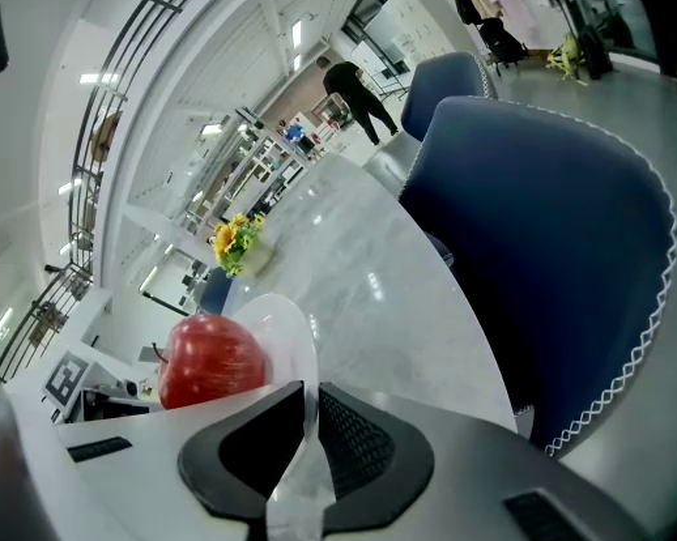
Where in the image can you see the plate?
(277,320)

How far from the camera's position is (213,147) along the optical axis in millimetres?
1980

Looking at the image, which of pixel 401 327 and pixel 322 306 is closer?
pixel 401 327

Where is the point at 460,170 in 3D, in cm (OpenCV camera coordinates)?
(16.1, -13.1, 23.1)

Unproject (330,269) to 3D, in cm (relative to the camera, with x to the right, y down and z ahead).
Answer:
(-1.4, -0.1, 33.1)

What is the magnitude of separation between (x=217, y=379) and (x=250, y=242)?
445 millimetres

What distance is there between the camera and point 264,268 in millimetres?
574

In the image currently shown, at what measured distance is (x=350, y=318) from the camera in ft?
0.796

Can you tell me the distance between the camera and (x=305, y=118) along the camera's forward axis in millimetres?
3950

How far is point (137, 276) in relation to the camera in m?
3.421

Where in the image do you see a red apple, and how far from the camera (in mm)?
(213, 357), 110 mm

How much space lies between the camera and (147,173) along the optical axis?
2.003m

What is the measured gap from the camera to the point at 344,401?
0.252 ft

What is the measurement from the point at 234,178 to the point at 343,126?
11.486 ft

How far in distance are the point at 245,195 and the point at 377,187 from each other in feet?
8.501

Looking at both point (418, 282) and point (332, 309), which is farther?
point (332, 309)

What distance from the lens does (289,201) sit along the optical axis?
0.814 metres

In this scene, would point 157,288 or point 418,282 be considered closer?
point 418,282

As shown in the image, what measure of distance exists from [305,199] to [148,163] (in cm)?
311.9
